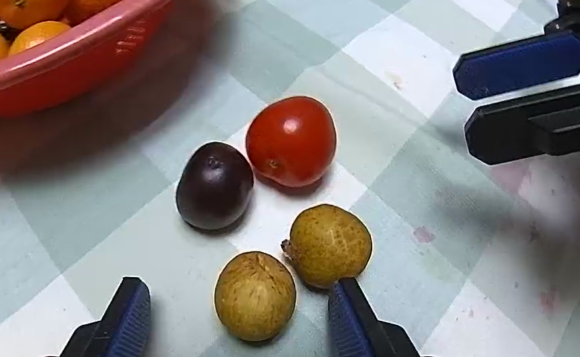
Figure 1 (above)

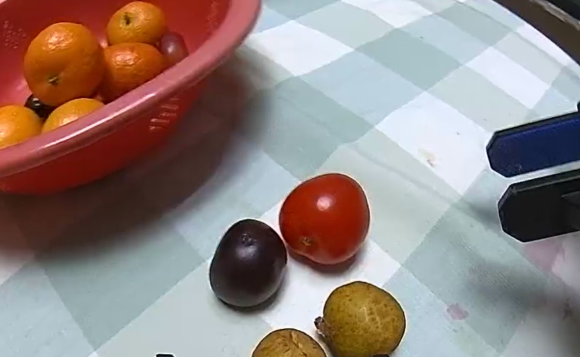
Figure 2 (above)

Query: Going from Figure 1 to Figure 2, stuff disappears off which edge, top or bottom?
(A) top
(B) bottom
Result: (B) bottom
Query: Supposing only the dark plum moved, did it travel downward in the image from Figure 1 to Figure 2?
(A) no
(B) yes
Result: (B) yes
